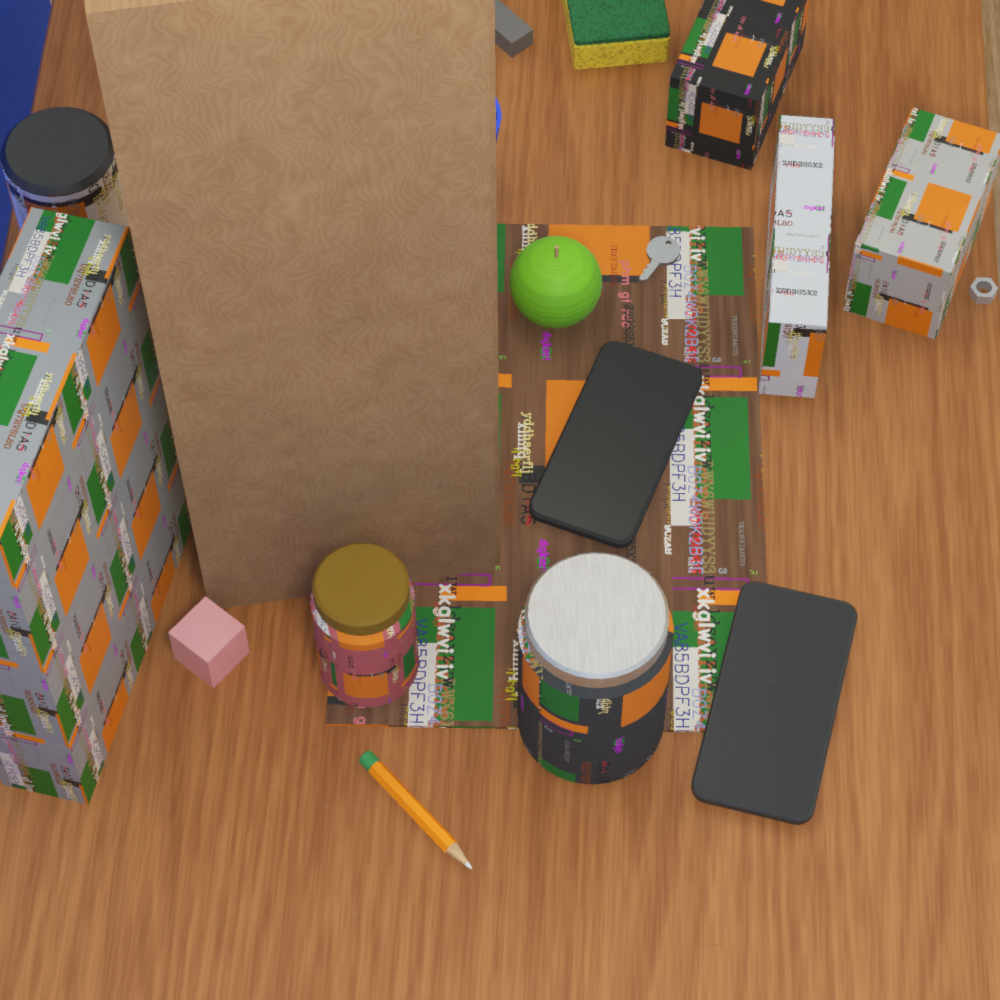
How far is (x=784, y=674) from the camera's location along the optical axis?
1553mm

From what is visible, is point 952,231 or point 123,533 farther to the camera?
point 952,231

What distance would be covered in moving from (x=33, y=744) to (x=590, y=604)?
330 millimetres

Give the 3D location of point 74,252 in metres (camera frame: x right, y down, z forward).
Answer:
(-0.225, -0.131, 1.351)

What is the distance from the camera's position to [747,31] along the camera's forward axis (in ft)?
5.717

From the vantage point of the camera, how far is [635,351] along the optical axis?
66.14 inches

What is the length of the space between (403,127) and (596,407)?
1.498ft

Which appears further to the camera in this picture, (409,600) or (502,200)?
(502,200)

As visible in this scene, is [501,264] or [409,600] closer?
[409,600]

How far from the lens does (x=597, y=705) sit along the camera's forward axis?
4.693 ft

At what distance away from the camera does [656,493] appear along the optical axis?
5.353 feet

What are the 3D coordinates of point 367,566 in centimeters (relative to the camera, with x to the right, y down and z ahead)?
(-7.7, 3.9, 148.3)

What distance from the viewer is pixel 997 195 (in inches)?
106.50

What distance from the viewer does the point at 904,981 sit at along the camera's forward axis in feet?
4.792

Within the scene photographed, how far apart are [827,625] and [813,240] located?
0.827ft

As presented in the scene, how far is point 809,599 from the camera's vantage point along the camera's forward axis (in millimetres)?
1581

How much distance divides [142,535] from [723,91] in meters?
0.510
